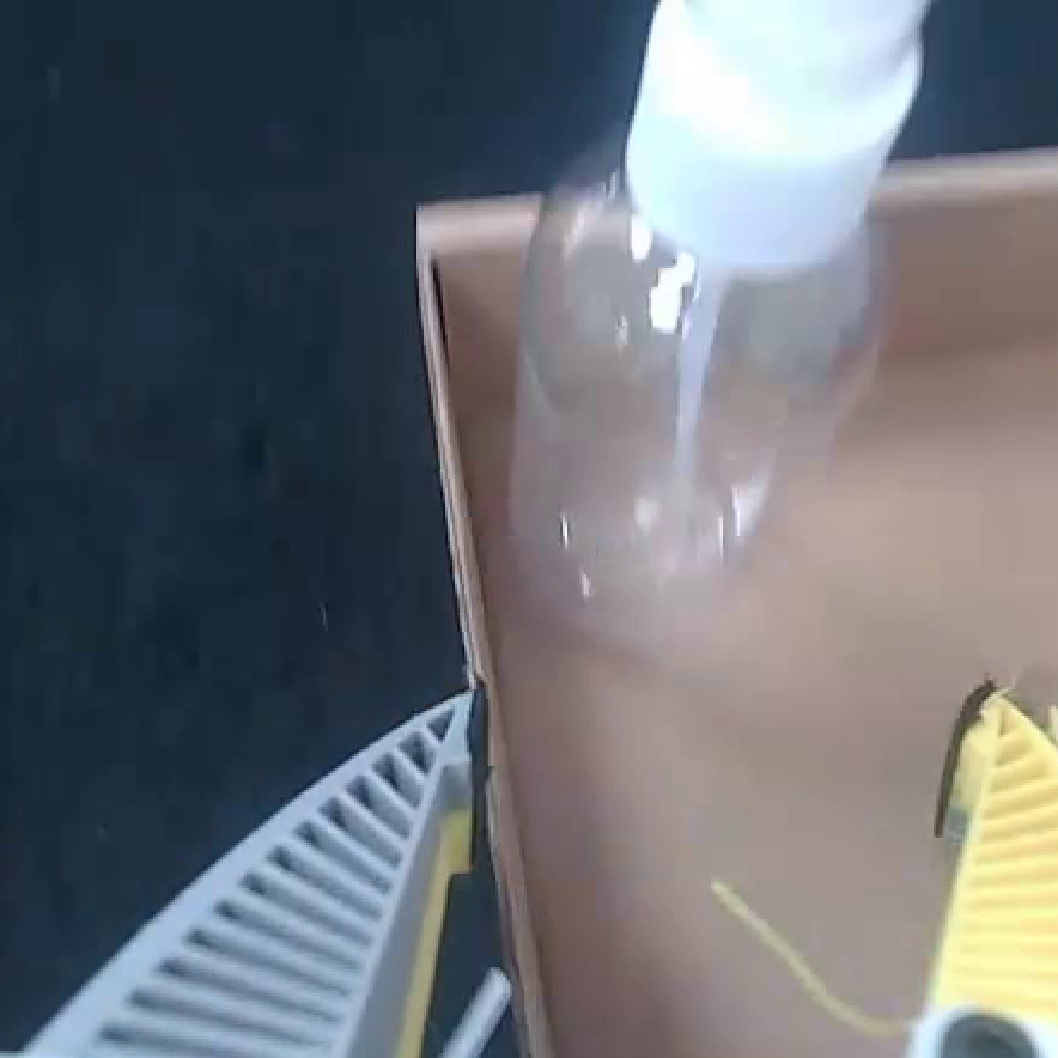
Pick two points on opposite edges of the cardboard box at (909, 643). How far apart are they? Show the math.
True span ≈ 14.2 cm
Edge pixels: (909, 166), (909, 1013)
Apparent span = 1013 - 166 = 847 px
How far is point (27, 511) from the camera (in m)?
0.206
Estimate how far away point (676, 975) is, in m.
0.186
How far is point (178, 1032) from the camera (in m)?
0.080
